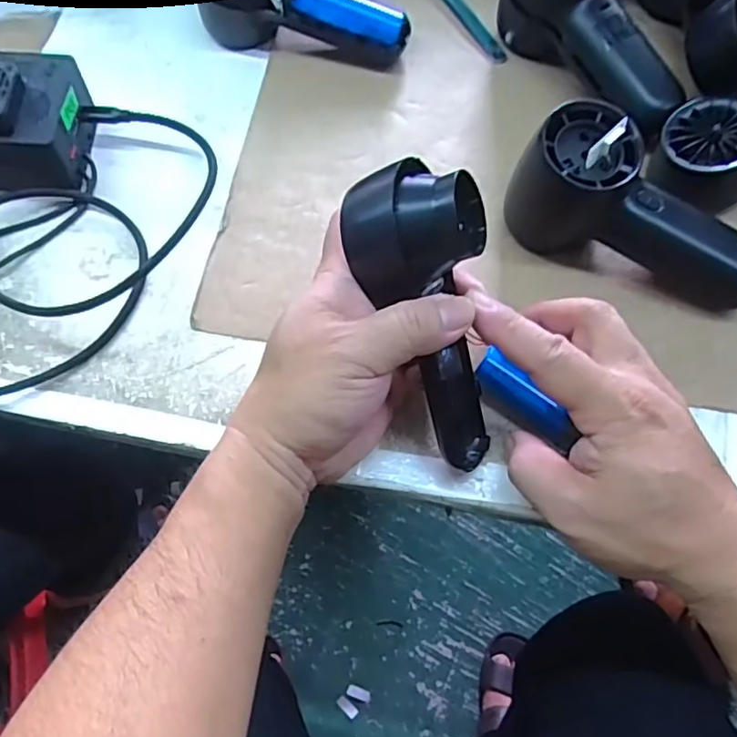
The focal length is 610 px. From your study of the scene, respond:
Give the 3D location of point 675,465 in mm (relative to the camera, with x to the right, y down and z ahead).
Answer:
(130, 44, 265)

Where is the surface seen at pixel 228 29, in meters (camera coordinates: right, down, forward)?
(-0.103, -0.237, 0.473)

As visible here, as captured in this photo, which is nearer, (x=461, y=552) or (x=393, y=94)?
(x=393, y=94)

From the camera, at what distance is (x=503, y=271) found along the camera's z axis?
0.40 m

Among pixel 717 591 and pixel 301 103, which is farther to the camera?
pixel 301 103

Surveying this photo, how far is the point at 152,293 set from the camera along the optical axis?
15.12 inches

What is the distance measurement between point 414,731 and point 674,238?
824mm

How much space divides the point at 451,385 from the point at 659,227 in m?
0.15

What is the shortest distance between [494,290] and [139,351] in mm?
220

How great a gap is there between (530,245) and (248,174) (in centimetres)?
19.1

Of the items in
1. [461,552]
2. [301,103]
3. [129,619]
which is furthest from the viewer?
[461,552]

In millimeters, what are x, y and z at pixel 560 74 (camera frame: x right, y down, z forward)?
(129, -196, 465)

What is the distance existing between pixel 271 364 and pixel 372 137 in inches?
8.90

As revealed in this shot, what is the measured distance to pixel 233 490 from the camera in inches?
10.47

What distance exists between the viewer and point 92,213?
40.8cm

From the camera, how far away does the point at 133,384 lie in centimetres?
35.2

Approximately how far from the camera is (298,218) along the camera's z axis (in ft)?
1.35

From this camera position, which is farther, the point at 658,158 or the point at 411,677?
the point at 411,677

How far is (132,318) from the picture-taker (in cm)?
37.5

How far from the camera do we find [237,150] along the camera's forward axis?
437 millimetres

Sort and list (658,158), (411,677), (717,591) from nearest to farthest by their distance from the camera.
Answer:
(717,591) < (658,158) < (411,677)

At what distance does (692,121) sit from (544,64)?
0.377ft

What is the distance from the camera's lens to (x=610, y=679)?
457 mm
